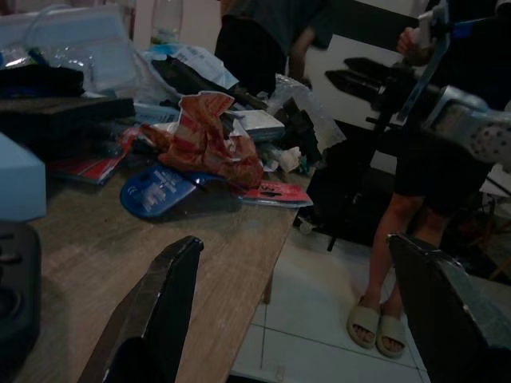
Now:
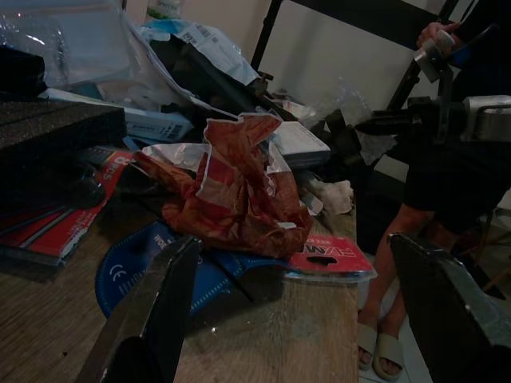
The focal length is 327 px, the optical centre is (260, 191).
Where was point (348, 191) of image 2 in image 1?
[297, 153]
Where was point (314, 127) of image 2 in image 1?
[276, 114]
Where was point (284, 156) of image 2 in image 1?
[247, 130]
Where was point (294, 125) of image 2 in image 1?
[259, 112]
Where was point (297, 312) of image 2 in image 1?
[248, 218]
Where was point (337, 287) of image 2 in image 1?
[280, 209]
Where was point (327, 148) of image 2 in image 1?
[282, 125]
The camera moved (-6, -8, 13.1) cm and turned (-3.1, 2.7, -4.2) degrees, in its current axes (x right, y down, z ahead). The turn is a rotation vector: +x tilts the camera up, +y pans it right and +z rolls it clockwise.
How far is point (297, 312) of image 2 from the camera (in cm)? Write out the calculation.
Match in image 1: (248, 218)
Lens distortion: small
Without the rotation = (248, 218) rotated by (3.1, -2.7, 4.2) degrees = (231, 199)
Shift in y = 199 - 312 = -113 px
Pixels from centre = 199 - 191 = 8 px
Depth = (focal length × move down - pixels from centre × move ahead) / shift = (327 × (-8) - 8 × 13.1) / (-113) = (-2616 - 104.8) / (-113) = -2720.8 / (-113) = 24.1 cm
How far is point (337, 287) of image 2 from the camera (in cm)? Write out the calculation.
Match in image 1: (280, 209)
Lens distortion: small
Without the rotation = (280, 209) rotated by (3.1, -2.7, 4.2) degrees = (264, 192)
Shift in y = 192 - 287 = -95 px
Pixels from centre = 192 - 191 = 1 px
Depth = (focal length × move down - pixels from centre × move ahead) / shift = (327 × (-8) - 1 × 13.1) / (-95) = (-2616 - 13.1) / (-95) = -2629.1 / (-95) = 27.7 cm
